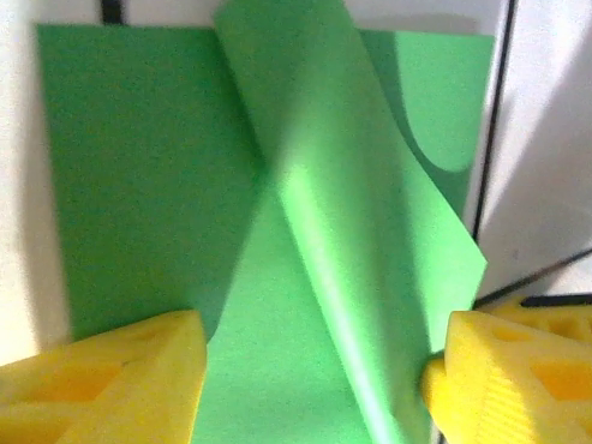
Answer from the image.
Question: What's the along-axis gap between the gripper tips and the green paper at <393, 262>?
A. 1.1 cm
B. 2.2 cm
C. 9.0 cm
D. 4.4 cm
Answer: B. 2.2 cm

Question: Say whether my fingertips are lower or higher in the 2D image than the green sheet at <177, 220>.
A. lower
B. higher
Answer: A. lower

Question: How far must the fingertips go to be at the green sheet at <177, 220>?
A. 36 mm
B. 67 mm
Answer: A. 36 mm

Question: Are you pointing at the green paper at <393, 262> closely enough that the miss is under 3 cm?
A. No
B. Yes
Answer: B. Yes

